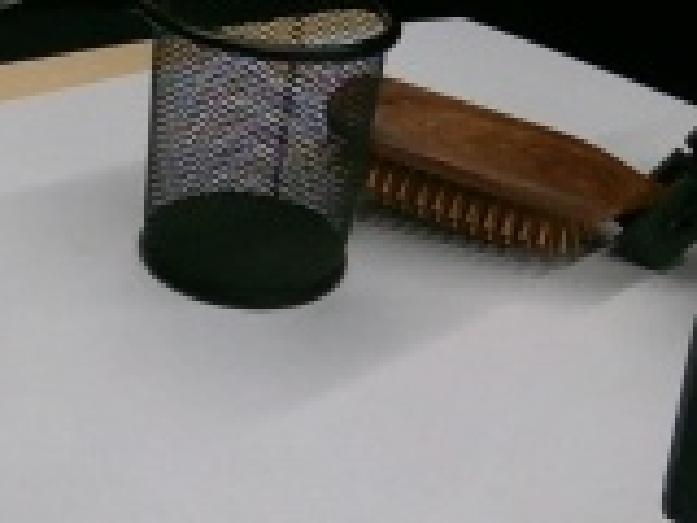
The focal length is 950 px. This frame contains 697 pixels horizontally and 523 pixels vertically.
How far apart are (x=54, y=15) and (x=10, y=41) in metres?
0.12

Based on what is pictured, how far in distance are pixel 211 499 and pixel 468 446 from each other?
8.8 centimetres

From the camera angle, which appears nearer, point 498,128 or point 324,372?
point 324,372

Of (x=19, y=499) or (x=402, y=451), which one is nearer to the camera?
(x=19, y=499)

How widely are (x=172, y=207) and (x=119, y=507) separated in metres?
0.12

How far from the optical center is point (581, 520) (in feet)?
0.93

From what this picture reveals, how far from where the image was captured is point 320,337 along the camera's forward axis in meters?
0.34

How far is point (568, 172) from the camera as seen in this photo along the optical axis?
42.1 centimetres

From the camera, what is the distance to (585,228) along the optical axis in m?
0.42

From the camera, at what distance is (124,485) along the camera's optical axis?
0.859ft

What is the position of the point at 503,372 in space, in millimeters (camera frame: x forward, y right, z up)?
(345, 55, -40)

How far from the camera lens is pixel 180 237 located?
13.48 inches

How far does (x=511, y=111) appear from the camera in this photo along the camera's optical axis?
57.8 cm

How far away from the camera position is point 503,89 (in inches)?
23.87

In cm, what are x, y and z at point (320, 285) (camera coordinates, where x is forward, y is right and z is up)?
(36.3, -1.2, -1.0)

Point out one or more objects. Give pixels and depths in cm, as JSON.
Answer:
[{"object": "brush", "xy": [485, 163], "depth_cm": 41.1}, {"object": "cup", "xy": [267, 128], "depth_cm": 31.6}]

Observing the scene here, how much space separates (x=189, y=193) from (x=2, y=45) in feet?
2.95

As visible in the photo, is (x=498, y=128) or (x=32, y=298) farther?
(x=498, y=128)
